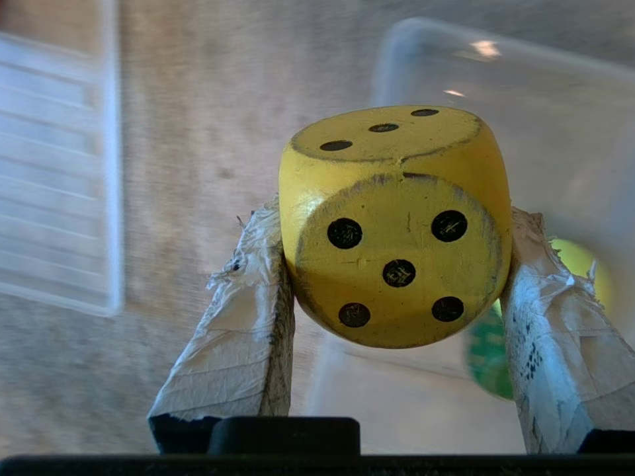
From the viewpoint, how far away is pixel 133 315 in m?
0.377

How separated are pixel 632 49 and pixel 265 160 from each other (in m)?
0.237

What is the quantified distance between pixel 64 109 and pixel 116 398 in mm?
269

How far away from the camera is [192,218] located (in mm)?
329

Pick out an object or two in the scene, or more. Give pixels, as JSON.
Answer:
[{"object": "yellow die", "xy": [397, 224]}]

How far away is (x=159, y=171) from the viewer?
1.039ft

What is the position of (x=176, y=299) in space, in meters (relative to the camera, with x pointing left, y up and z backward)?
(0.115, -0.051, -0.363)

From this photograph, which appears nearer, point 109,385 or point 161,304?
point 161,304

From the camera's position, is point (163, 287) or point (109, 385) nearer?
point (163, 287)

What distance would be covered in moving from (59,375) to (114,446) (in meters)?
0.097

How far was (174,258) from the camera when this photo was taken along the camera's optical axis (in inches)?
13.63

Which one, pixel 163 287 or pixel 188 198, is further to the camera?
pixel 163 287

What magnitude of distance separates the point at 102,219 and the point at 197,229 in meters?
0.073

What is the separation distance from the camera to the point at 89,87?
0.977 feet

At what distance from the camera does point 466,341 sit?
324 mm

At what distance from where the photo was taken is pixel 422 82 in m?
0.259

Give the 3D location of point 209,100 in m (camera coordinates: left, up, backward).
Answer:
(0.071, 0.091, -0.289)

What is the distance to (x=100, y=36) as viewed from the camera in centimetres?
28.2
